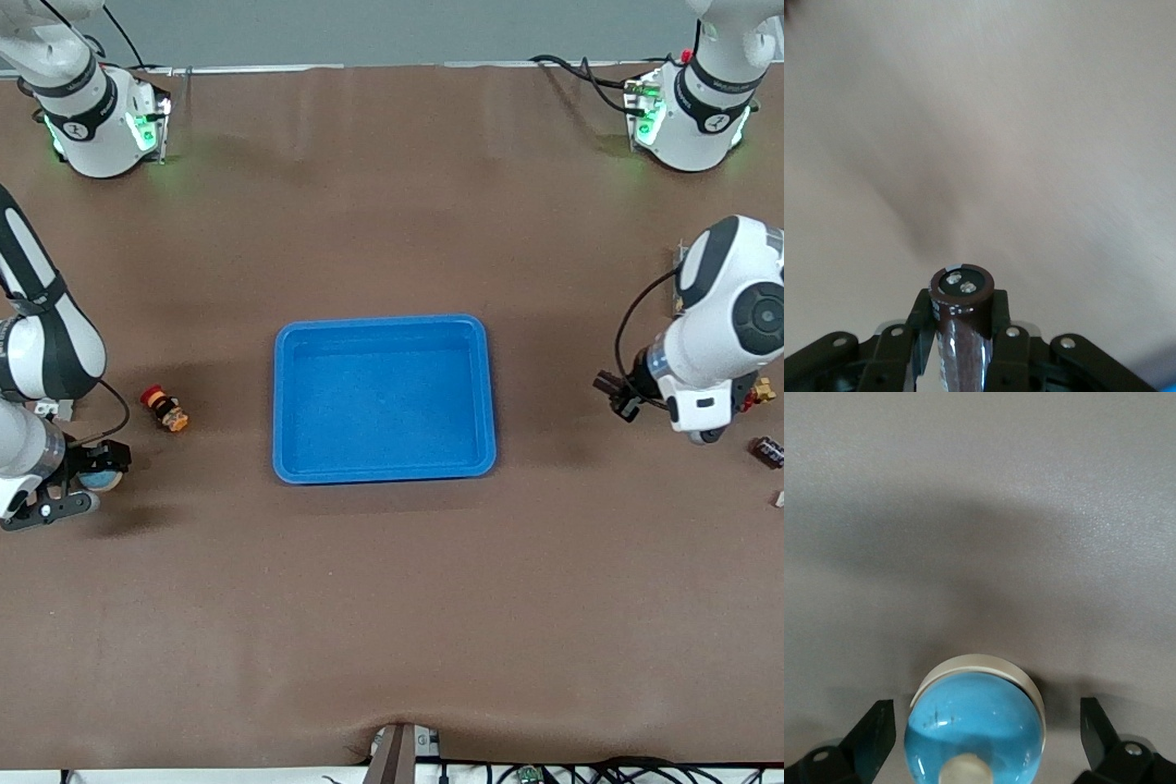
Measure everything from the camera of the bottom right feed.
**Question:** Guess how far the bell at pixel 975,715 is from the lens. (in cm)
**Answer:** That's 12.2 cm.

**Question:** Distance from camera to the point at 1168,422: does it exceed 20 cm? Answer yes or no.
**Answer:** No

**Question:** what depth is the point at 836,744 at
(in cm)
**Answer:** About 15.9 cm from the camera.

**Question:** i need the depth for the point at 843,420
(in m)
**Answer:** I'd say 0.140 m.

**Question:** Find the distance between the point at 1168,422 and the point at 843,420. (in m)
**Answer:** Estimated: 0.136 m.

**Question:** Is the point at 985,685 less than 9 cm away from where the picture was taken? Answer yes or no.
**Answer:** No

